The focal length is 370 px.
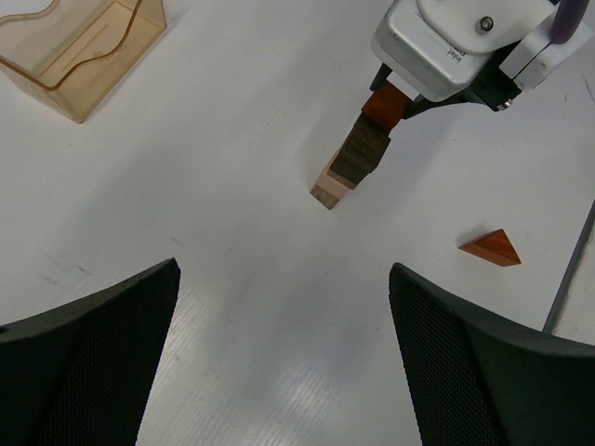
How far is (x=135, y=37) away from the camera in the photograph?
1.217 ft

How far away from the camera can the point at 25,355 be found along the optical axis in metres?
0.07

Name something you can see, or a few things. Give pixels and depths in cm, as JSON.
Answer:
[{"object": "pale orange translucent tray", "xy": [79, 51], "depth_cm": 38.7}, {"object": "reddish-brown triangular wedge", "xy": [492, 247], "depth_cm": 38.7}]

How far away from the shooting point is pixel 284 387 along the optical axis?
13.46 inches

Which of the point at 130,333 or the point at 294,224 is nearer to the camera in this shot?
the point at 130,333

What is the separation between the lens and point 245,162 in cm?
39.1

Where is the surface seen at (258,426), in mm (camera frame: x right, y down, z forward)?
(-34, 184, 330)

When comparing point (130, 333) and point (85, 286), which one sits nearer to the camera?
point (130, 333)

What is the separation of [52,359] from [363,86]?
436 mm

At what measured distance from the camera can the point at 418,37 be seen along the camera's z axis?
0.430ft

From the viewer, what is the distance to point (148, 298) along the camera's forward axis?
0.392ft

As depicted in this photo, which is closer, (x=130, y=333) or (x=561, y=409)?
(x=561, y=409)

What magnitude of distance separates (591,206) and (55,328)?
575mm

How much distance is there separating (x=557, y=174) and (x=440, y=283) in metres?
0.23

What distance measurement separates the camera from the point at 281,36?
43.8 centimetres

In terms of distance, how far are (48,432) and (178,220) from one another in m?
0.30

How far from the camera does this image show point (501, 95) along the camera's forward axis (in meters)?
0.18

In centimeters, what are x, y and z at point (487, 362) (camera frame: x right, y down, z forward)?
(3.8, 2.7, 7.1)
